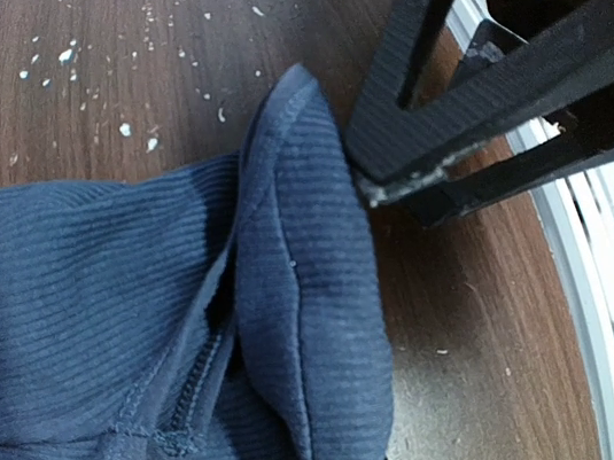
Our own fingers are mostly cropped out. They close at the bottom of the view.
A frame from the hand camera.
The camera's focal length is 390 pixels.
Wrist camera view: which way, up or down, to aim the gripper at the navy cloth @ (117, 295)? up
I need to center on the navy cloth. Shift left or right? left
